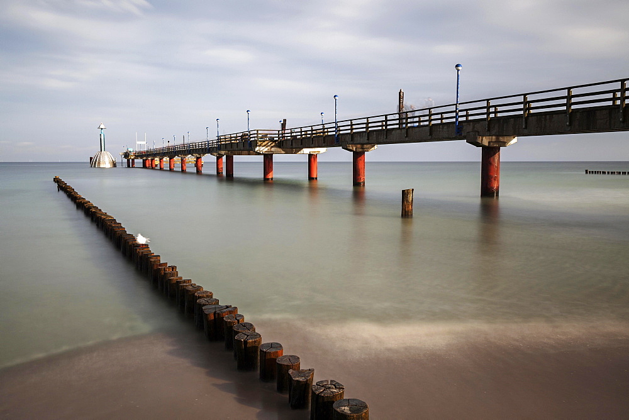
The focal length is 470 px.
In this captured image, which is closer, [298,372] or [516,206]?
[298,372]

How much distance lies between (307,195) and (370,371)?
3097cm

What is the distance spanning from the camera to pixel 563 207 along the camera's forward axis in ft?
96.7

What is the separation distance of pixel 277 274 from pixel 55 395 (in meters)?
6.55

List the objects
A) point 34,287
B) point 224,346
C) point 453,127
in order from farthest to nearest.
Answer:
point 453,127 > point 34,287 > point 224,346

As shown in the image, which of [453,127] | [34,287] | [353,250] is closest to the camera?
[34,287]

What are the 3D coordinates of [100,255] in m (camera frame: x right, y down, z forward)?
(-6.36, 1.36, 14.05)

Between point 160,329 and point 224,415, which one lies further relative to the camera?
point 160,329

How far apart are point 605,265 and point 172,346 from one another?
1151 cm

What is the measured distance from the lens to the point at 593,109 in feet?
69.6

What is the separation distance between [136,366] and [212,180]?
179ft

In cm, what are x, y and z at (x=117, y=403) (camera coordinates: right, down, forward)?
(-236, 233, 566)

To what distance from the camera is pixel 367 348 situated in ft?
23.6

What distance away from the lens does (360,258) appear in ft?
45.4

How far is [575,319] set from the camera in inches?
333

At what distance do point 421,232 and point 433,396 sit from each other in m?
13.1

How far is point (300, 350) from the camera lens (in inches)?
284

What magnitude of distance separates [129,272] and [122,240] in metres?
2.56

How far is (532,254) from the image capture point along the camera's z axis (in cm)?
1430

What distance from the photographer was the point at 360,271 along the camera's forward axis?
12320 millimetres

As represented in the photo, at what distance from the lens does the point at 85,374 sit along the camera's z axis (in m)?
6.44

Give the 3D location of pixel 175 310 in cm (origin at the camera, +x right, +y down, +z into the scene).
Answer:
(-263, 191, 895)

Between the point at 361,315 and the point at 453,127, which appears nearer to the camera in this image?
the point at 361,315
